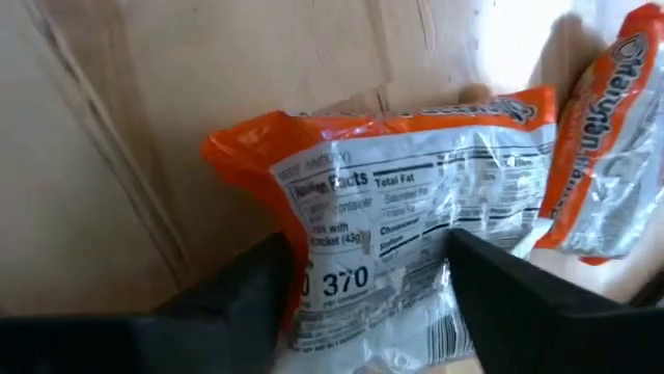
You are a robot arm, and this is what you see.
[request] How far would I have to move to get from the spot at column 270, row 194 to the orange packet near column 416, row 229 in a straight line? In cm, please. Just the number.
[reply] 4.2
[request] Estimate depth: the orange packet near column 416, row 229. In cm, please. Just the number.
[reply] 9.6
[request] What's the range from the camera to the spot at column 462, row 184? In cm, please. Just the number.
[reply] 10.1
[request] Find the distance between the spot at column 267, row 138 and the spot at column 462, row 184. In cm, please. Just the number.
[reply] 5.9
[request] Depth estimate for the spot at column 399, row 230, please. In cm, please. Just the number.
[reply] 9.2
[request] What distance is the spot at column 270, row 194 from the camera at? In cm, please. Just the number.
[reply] 8.6
